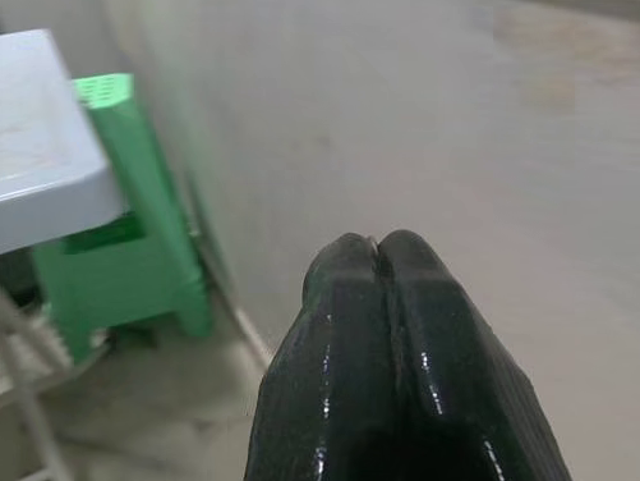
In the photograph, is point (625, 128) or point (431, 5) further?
point (431, 5)

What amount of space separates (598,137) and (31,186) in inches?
14.31

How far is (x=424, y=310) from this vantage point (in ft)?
0.22

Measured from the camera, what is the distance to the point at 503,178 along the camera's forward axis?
0.29 metres

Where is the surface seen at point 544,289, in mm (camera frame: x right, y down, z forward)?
(130, 28, 295)

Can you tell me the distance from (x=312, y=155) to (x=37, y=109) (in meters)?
0.30

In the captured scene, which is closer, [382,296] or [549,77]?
[382,296]

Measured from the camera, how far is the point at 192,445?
103.9 cm

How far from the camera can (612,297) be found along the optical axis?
255 mm

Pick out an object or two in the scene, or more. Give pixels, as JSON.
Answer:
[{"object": "green plastic stool", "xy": [127, 233]}]

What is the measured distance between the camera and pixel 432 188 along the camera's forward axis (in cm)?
35.8

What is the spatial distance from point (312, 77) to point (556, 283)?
0.28m

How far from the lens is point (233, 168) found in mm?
829

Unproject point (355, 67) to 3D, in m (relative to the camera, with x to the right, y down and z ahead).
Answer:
(0.028, -0.133, 0.392)

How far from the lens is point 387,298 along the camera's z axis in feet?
0.24

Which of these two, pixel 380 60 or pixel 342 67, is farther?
pixel 342 67

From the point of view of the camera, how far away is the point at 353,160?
44.9 centimetres

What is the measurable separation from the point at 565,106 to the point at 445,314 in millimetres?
212
